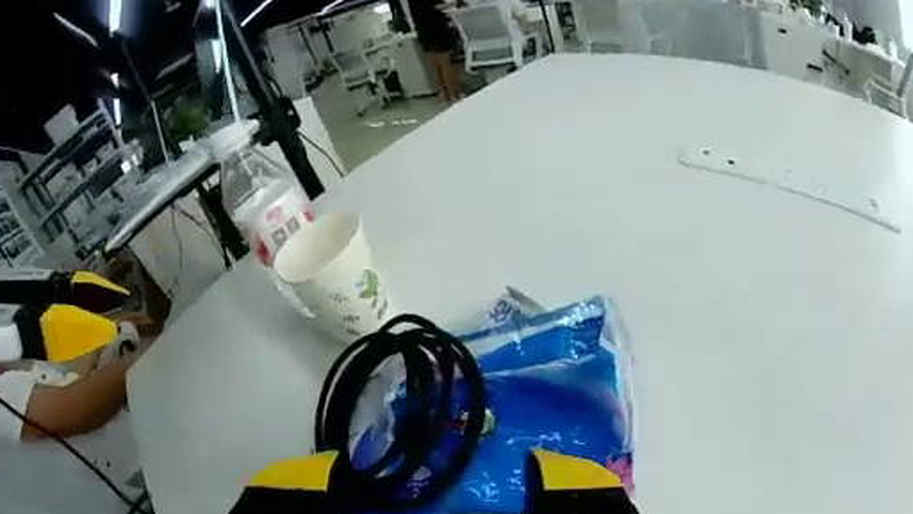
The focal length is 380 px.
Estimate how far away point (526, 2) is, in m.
2.49
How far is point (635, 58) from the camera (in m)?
0.67
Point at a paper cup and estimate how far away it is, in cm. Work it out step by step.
Location: (337, 302)
Edges: (296, 294), (372, 264)
Size in pixels = sqrt((372 - 296)**2 + (294 - 264)**2) = 82 px
Actual size ~ 5.5 cm
Depth = focal length * actual size / size in pixels = 380 * 5.5 / 82 = 25.5 cm
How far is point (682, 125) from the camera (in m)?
0.38
